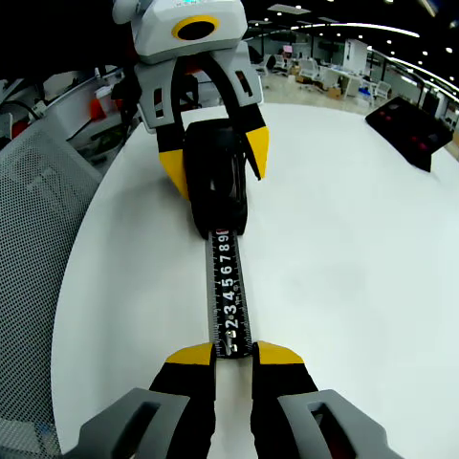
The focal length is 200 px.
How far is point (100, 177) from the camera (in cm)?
27.9
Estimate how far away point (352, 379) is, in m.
0.10
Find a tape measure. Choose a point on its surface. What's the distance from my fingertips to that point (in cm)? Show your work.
Where the fingertips would meet: pixel (240, 334), depth ≈ 12.5 cm
Tape measure: pixel (230, 337), depth ≈ 11.7 cm
Forward = object depth - fingertip depth = 11.7 - 12.5 = -0.8 cm
Right of the fingertips ≈ -0.6 cm
Down from the fingertips ≈ -0.3 cm
Distance = √(forward² + right² + down²) = √((-0.8)² + (-0.6)² + (-0.3)²) = 1.0 cm
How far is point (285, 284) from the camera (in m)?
0.15
